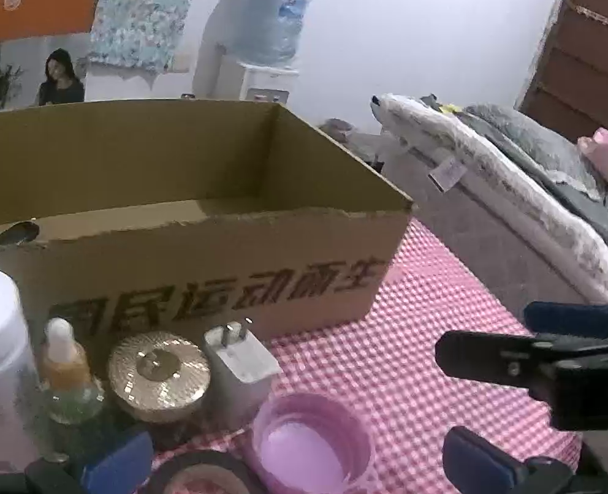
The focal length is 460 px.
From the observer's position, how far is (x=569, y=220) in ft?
2.015

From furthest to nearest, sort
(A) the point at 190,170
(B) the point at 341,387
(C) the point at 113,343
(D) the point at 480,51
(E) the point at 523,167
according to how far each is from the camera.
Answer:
(D) the point at 480,51, (E) the point at 523,167, (A) the point at 190,170, (B) the point at 341,387, (C) the point at 113,343

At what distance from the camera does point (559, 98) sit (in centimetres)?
267.7

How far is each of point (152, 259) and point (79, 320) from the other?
2.12 inches

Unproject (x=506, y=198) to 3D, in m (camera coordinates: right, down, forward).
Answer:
(0.329, -0.088, 0.698)

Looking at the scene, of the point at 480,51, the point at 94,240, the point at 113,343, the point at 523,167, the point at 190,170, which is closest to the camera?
the point at 94,240

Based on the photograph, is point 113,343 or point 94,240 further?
point 113,343

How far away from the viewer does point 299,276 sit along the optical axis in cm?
30.0

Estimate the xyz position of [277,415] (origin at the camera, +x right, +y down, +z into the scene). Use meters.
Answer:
(-0.016, 0.100, 0.260)

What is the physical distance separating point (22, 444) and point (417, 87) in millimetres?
2633

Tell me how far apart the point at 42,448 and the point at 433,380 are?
277 mm

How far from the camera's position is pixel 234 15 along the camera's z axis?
1772 millimetres

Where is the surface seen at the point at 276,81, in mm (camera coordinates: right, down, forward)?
(-110, -690, 1818)

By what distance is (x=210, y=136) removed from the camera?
1.446 feet

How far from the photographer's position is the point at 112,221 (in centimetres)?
40.6

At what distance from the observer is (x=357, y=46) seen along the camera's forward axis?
2154 millimetres

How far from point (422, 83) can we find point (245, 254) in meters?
2.513

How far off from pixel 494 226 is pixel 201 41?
5.124 ft

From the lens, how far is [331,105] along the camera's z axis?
7.508 ft

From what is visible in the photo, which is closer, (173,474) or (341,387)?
(173,474)

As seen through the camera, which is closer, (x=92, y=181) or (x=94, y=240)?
(x=94, y=240)

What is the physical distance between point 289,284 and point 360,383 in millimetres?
88

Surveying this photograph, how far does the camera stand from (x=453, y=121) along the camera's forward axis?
0.796 metres
